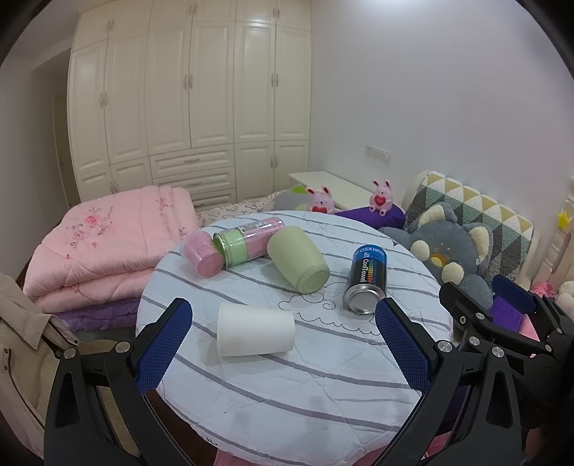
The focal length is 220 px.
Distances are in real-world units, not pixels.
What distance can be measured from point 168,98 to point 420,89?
73.76 inches

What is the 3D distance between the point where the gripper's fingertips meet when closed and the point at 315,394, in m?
0.161

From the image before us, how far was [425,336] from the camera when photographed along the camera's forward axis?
0.228 feet

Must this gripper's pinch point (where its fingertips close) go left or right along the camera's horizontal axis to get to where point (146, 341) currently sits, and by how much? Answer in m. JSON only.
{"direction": "left", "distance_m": 0.053}

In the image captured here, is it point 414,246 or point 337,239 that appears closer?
point 337,239

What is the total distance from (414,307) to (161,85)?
2.122 m

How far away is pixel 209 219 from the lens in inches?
59.07

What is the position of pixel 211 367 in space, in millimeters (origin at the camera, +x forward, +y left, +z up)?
(224, 86, -159)

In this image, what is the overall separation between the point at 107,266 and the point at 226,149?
60.51 inches

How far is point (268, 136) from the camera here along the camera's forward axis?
197.0cm

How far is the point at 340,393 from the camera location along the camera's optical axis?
197 millimetres

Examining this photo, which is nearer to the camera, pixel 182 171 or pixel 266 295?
pixel 266 295

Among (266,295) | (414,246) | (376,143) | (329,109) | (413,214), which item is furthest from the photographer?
(329,109)

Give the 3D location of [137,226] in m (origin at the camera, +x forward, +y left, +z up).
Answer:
(0.880, 0.682, 0.045)

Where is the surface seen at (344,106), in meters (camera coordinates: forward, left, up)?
(1.545, -0.509, 1.066)

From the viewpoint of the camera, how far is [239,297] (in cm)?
33.7

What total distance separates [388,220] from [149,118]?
1.933m

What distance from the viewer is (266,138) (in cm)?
197.1

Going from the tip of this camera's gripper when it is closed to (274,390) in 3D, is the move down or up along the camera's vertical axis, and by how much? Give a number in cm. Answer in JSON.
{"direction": "down", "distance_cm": 13.8}

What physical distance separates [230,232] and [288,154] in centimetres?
193.8

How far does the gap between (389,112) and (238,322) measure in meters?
1.516

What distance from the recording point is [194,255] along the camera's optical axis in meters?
0.356

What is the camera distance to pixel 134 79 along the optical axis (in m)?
1.182

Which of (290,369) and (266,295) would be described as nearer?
(290,369)

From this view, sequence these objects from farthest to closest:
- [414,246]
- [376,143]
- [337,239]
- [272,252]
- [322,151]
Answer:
1. [322,151]
2. [376,143]
3. [414,246]
4. [337,239]
5. [272,252]

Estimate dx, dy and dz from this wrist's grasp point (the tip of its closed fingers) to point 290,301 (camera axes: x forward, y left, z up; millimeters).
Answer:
(203, -12, -67)

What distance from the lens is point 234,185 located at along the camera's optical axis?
206.2 cm
